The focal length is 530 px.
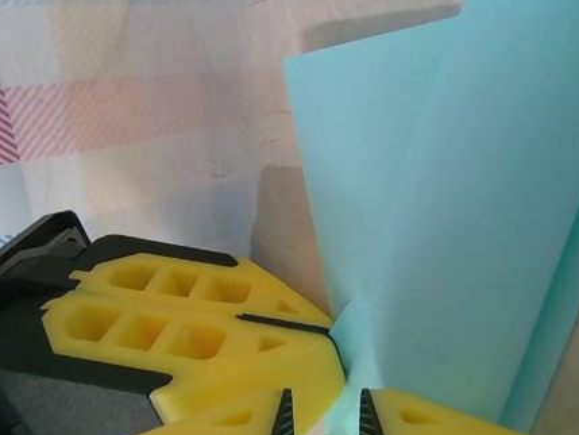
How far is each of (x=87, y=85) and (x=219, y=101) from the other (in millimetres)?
149

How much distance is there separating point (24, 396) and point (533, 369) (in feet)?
0.310

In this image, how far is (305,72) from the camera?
112 millimetres

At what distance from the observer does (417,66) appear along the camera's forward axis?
0.085 meters

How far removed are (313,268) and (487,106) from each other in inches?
2.55

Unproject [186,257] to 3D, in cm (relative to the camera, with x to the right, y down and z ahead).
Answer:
(-2.6, 1.0, 14.0)

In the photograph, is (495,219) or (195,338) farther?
(195,338)

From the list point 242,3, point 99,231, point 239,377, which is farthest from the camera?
point 99,231

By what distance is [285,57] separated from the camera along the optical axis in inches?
4.61

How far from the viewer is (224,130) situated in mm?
151

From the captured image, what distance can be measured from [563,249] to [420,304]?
0.099ft

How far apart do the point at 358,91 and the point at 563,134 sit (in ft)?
0.136

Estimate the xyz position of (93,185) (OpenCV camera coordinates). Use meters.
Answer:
(-0.113, -0.018, 0.313)

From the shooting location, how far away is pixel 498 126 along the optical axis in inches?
2.90

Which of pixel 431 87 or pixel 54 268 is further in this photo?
pixel 54 268

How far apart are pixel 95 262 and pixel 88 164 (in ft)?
0.626

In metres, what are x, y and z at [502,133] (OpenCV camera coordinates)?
(0.030, -0.012, 0.074)

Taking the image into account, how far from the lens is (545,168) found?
2.73 inches

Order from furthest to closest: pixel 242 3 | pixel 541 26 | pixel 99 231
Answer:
pixel 99 231, pixel 242 3, pixel 541 26

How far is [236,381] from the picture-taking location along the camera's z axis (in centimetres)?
10.3

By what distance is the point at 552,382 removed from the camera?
78mm

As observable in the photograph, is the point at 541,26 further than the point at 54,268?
No

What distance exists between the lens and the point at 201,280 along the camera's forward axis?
0.130 meters
